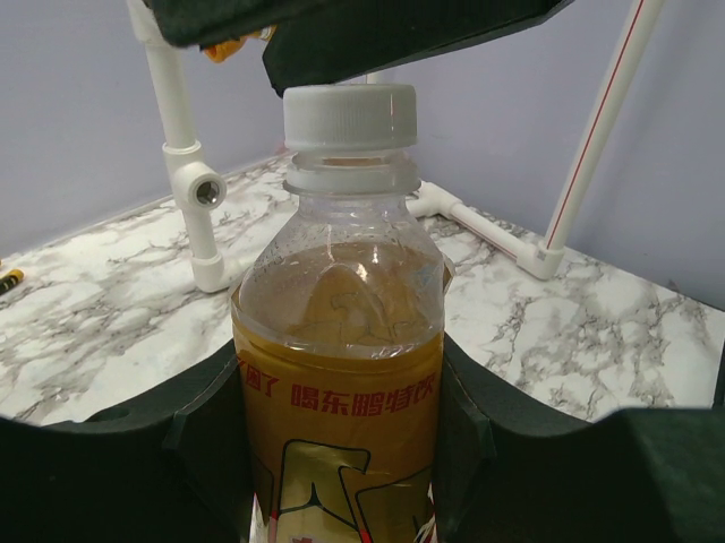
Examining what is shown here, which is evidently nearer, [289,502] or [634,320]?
[289,502]

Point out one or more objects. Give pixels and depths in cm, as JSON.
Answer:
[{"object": "white cap", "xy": [348, 117], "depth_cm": 8.7}, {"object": "bottle", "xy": [339, 338], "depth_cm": 9.0}]

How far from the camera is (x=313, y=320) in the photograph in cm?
9.2

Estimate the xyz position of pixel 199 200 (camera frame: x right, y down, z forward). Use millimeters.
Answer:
(-151, -69, 403)

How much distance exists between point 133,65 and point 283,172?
0.890ft

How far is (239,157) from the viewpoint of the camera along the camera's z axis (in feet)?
2.523

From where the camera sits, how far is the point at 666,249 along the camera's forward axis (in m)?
0.614

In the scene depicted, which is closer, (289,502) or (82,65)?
(289,502)

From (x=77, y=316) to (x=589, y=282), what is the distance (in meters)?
0.617

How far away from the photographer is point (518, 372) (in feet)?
1.492

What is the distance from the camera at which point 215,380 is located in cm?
9.5

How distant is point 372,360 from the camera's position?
89mm

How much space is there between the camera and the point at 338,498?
100 millimetres

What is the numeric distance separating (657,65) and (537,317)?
334 millimetres

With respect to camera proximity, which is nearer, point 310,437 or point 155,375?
point 310,437

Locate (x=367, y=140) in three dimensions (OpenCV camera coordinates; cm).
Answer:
(0.0, -2.7, 8.9)

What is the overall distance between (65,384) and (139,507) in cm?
42.2

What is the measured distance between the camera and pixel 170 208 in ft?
2.118
